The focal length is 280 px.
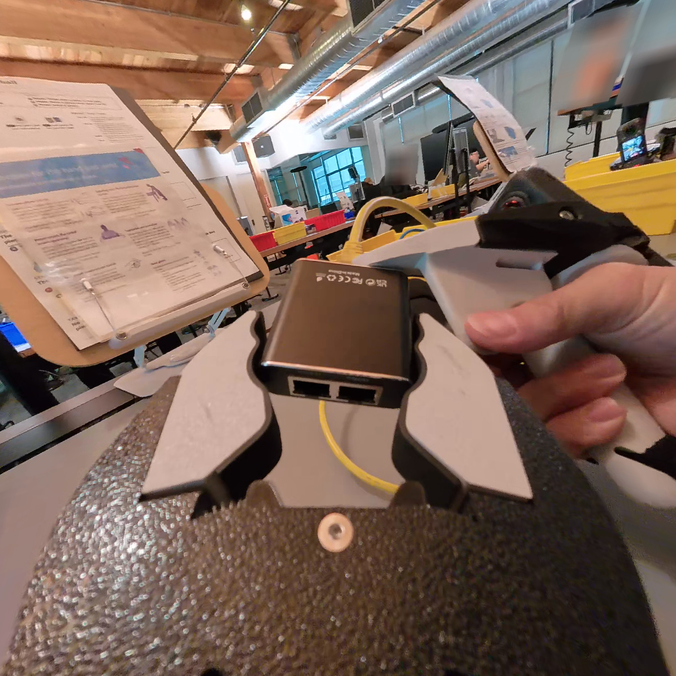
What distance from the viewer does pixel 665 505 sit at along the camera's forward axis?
0.106 meters

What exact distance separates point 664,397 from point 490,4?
633.3 centimetres

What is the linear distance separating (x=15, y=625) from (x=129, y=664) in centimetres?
26.5

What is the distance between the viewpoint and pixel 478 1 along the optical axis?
3939mm

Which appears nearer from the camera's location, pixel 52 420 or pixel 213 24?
pixel 52 420

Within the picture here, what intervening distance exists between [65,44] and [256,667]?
199.65 inches

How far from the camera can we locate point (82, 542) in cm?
5.1

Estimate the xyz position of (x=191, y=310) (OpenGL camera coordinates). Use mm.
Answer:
(-213, 40, -412)

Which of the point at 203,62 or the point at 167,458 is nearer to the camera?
the point at 167,458

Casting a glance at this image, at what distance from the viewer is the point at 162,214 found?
46.0 cm

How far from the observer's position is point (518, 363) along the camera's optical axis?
0.476 feet

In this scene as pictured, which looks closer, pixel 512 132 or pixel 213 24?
pixel 512 132

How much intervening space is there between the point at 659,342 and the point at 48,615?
0.185 meters

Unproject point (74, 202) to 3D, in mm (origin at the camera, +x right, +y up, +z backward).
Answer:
(-368, 190, -397)

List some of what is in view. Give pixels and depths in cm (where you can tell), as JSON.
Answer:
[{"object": "yellow ethernet cord", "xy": [353, 249]}, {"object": "tilted document stand", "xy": [110, 226], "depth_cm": 41.1}, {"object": "grey table", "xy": [55, 468], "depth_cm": 32.4}, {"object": "black switch", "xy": [336, 321], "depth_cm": 10.9}]

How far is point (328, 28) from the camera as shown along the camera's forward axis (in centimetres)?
408.2

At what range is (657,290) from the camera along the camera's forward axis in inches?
4.11

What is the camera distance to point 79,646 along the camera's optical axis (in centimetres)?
3.8
